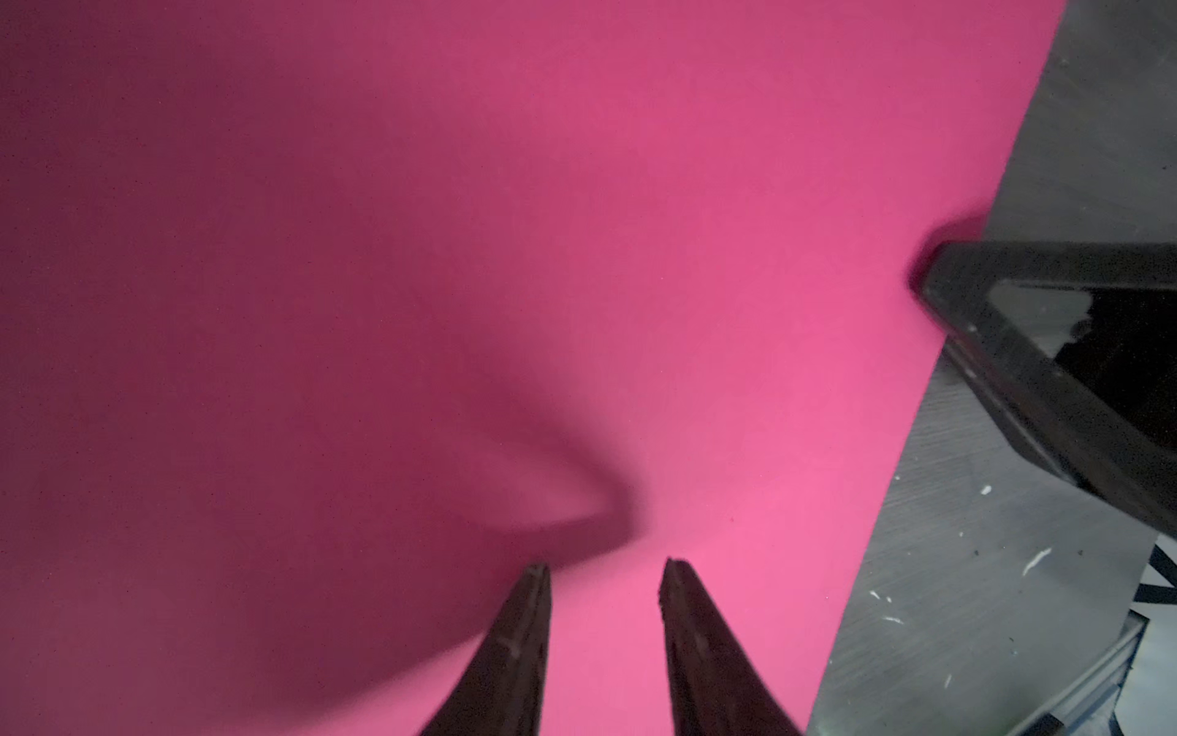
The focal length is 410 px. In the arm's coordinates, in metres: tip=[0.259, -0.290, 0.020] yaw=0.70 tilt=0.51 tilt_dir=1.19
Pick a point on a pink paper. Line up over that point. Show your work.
Pink paper: pixel (455, 297)
Where the gripper would land: (591, 576)
Offset right in the image ≈ -0.026 m
Offset up in the image ≈ 0.064 m
Image right, in the arm's axes = (cos(yaw), sin(yaw)) = (cos(0.70), sin(0.70)) = (0.765, 0.644)
Image up, in the arm's axes = (-sin(yaw), cos(yaw)) = (-0.644, 0.765)
Move = offset right × image right + offset up × image up = -0.026 × (0.765, 0.644) + 0.064 × (-0.644, 0.765) = (-0.061, 0.032) m
New position = tip + move = (0.259, -0.290) + (-0.061, 0.032) = (0.198, -0.258) m
Distance to move = √((-0.061)² + 0.032²) = 0.069 m
Lined up to begin with (within 0.02 m)? 0.069 ≥ 0.02, so no
